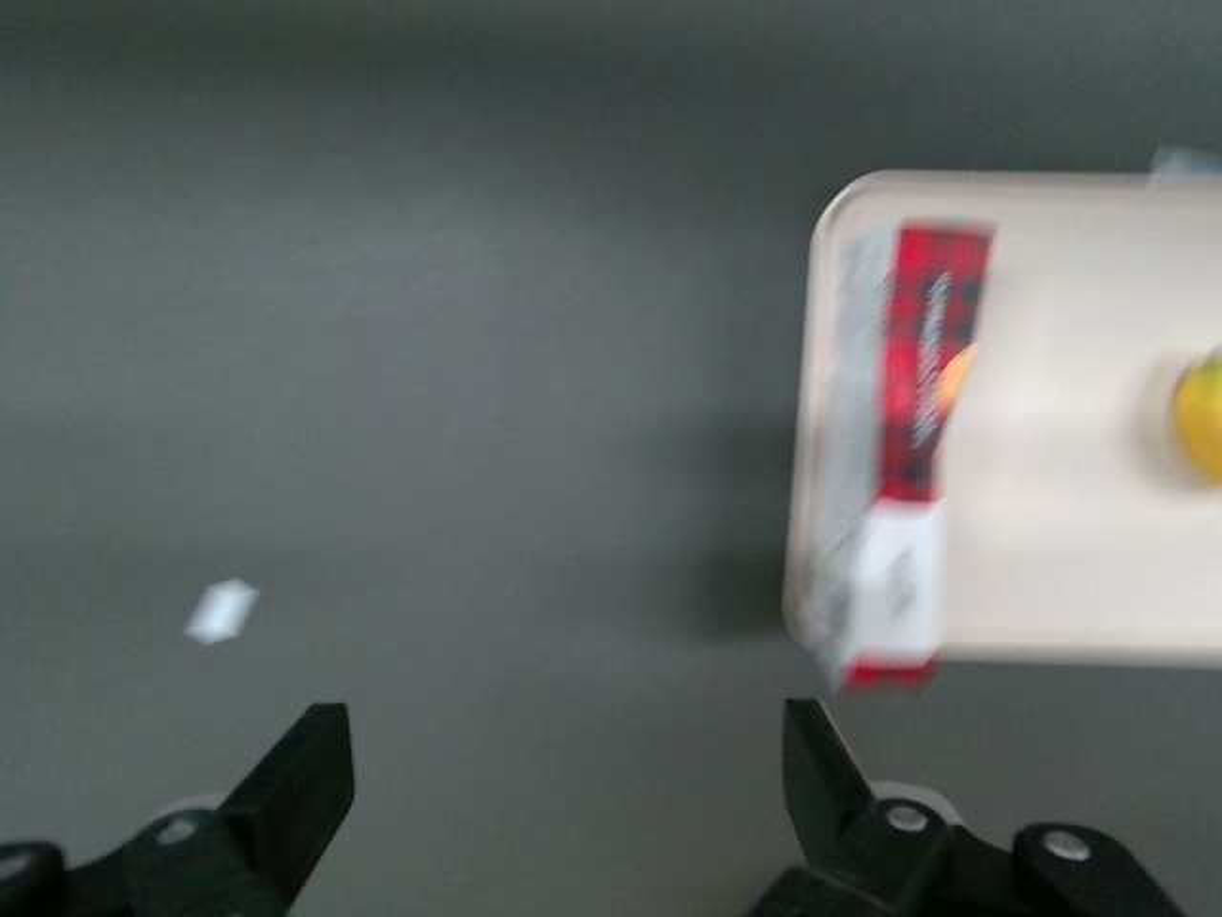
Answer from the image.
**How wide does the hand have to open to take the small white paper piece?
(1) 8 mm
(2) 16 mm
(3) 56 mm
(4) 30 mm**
4

